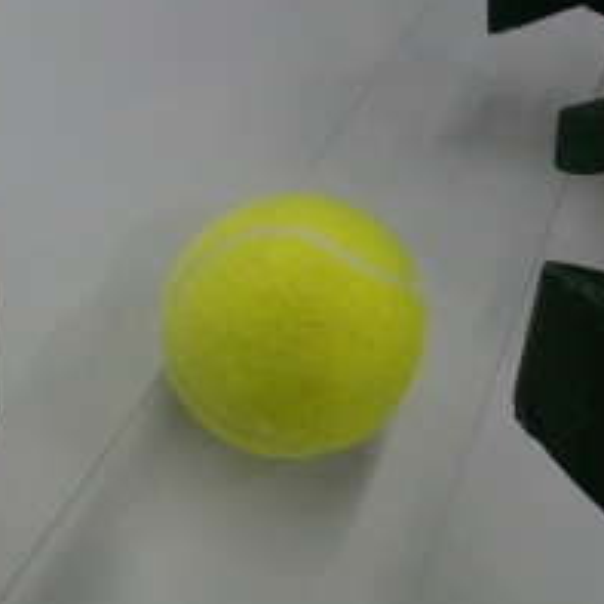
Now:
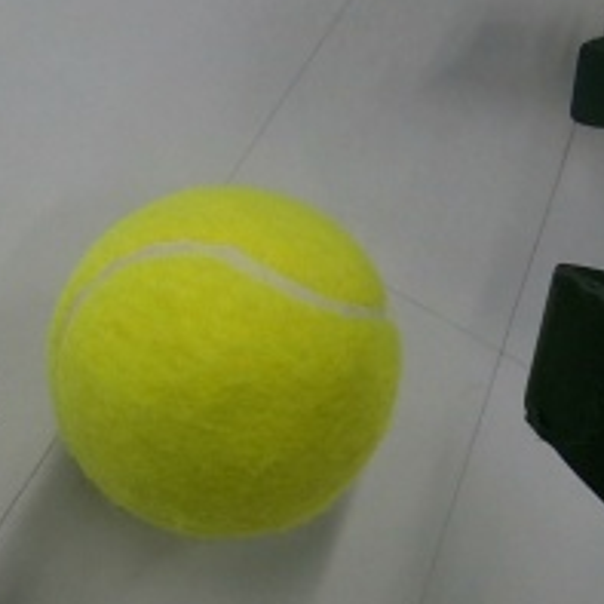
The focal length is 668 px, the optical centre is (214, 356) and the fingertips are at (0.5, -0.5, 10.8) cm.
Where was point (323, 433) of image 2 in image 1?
[371, 362]
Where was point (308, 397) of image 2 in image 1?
[361, 333]
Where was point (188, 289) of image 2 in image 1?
[278, 255]
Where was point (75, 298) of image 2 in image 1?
[187, 268]
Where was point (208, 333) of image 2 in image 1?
[292, 284]
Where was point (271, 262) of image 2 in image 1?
[336, 240]
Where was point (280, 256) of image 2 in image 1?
[342, 237]
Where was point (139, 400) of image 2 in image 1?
[241, 330]
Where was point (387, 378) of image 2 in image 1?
[416, 332]
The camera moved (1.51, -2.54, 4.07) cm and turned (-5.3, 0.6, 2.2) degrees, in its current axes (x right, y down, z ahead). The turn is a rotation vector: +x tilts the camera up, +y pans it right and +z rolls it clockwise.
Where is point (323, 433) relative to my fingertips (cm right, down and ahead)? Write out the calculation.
Match in image 1: (371, 362)
Lens distortion: small
Without the rotation = (371, 362) rotated by (5.3, -0.6, -2.2) degrees = (363, 294)
Shift in y = 294 - 433 = -139 px
Pixels from centre = 294 - 356 = -62 px
Depth = (focal length * move down - pixels from centre * move ahead) / shift = (668 * (-2.54) - (-62) * 4.07) / (-139) = (-1696.72 - (-252.34)) / (-139) = -1444.38 / (-139) = 10.4 cm
Right of the camera = (x - centre x) * depth / focal length = (323 - 214) * 10.4 / 668 = 1.7 cm
Down from the camera = (y - centre y) * depth / focal length = (433 - 356) * 10.4 / 668 = 1.2 cm
Offset = (right, down, depth) - fingertips = (1.7, 1.2, 10.4) - (0.5, -0.5, 10.8) = (1.2, 1.7, -0.4) cm
Between the fingers? maybe
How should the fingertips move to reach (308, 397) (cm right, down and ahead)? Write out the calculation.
Match in image 1: (361, 333)
Lens distortion: small
Without the rotation = (361, 333) rotated by (5.3, -0.6, -2.2) degrees = (353, 265)
Shift in y = 265 - 397 = -132 px
Pixels from centre = 265 - 356 = -91 px
Depth = (focal length * move down - pixels from centre * move ahead) / shift = (668 * (-2.54) - (-91) * 4.07) / (-132) = (-1696.72 - (-370.37)) / (-132) = -1326.35 / (-132) = 10.0 cm
Right of the camera = (x - centre x) * depth / focal length = (308 - 214) * 10.0 / 668 = 1.4 cm
Down from the camera = (y - centre y) * depth / focal length = (397 - 356) * 10.0 / 668 = 0.6 cm
Offset = (right, down, depth) - fingertips = (1.4, 0.6, 10.0) - (0.5, -0.5, 10.8) = (0.9, 1.1, -0.8) cm
Between the fingers? yes
